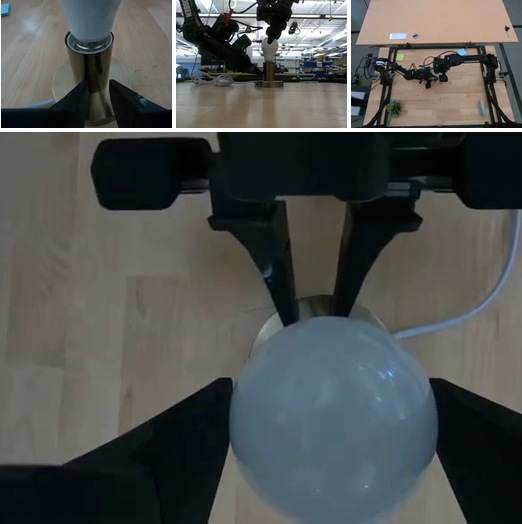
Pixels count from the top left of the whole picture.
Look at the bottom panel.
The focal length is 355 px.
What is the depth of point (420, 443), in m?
0.088
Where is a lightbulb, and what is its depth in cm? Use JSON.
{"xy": [331, 410], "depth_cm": 8.5}
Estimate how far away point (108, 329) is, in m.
0.251
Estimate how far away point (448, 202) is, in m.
0.244
